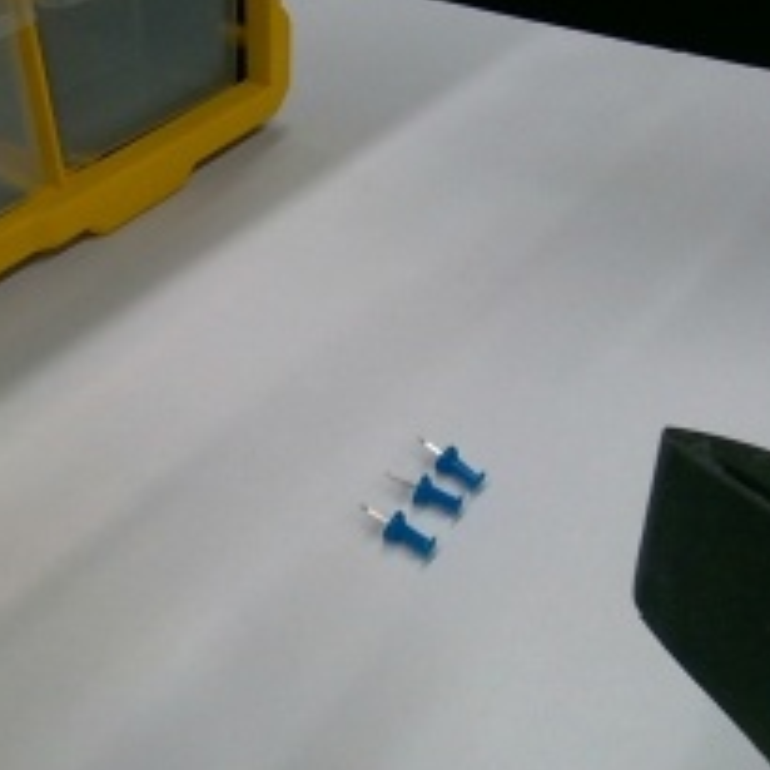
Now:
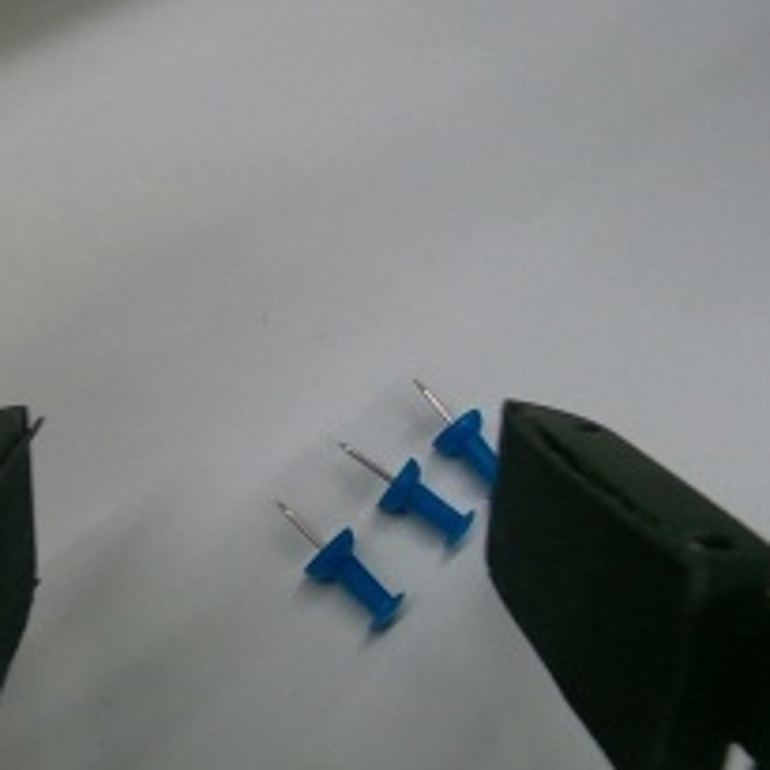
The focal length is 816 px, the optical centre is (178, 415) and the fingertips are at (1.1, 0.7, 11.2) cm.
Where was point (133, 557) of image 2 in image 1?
[290, 545]
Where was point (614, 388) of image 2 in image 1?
[526, 426]
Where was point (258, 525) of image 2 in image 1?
[352, 520]
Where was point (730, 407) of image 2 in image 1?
[590, 427]
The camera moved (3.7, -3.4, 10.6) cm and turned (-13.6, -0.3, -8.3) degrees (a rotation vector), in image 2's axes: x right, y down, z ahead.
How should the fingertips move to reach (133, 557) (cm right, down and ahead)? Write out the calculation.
In image 1: (290, 545)
Lens distortion: small
Without the rotation = (290, 545) rotated by (13.6, 0.3, 8.3) degrees = (287, 366)
Disparity in y = 366 - 557 = -191 px
Pixels from centre = 366 - 415 = -49 px
Depth = (focal length * move down - pixels from centre * move ahead) / disparity = (816 * (-3.4) - (-49) * 10.6) / (-191) = (-2774.4 - (-519.4)) / (-191) = -2255 / (-191) = 11.8 cm
Right of the camera = (x - centre x) * depth / focal length = (133 - 178) * 11.8 / 816 = -0.7 cm
Down from the camera = (y - centre y) * depth / focal length = (557 - 415) * 11.8 / 816 = 2.1 cm
From the fingertips = (right, down, depth) - fingertips = (-0.7, 2.1, 11.8) - (1.1, 0.7, 11.2) = (-1.8, 1.4, 0.6) cm
Between the fingers? maybe
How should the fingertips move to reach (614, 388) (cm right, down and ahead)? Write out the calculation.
In image 1: (526, 426)
Lens distortion: small
Without the rotation = (526, 426) rotated by (13.6, 0.3, 8.3) degrees = (546, 282)
Disparity in y = 282 - 388 = -106 px
Pixels from centre = 282 - 415 = -133 px
Depth = (focal length * move down - pixels from centre * move ahead) / disparity = (816 * (-3.4) - (-133) * 10.6) / (-106) = (-2774.4 - (-1409.8)) / (-106) = -1364.6 / (-106) = 12.9 cm
Right of the camera = (x - centre x) * depth / focal length = (614 - 178) * 12.9 / 816 = 6.9 cm
Down from the camera = (y - centre y) * depth / focal length = (388 - 415) * 12.9 / 816 = -0.4 cm
From the fingertips = (right, down, depth) - fingertips = (6.9, -0.4, 12.9) - (1.1, 0.7, 11.2) = (5.8, -1.1, 1.7) cm
Between the fingers? no
